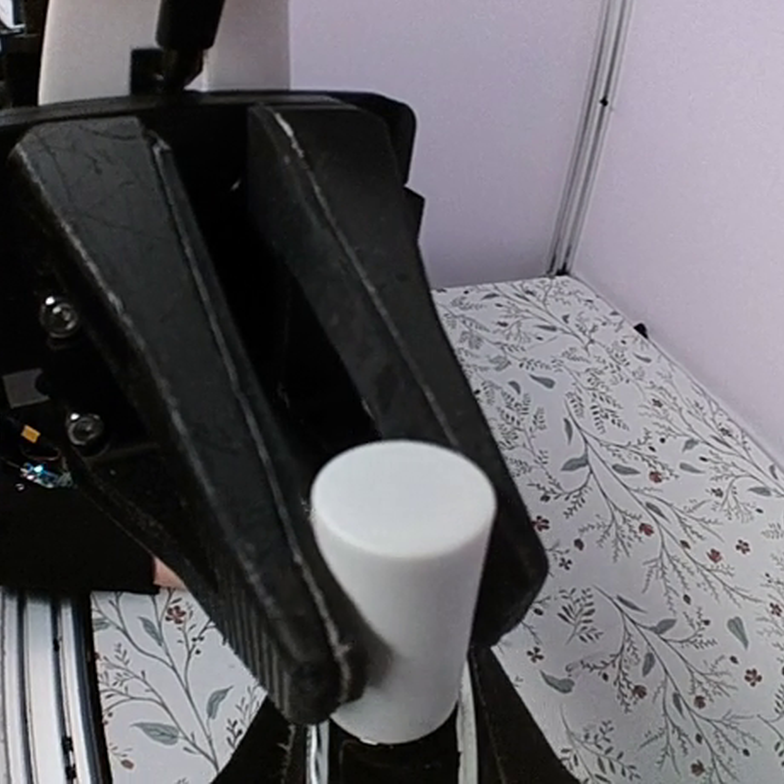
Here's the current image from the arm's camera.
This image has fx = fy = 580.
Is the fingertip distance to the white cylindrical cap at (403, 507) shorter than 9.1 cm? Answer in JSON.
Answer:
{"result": true}
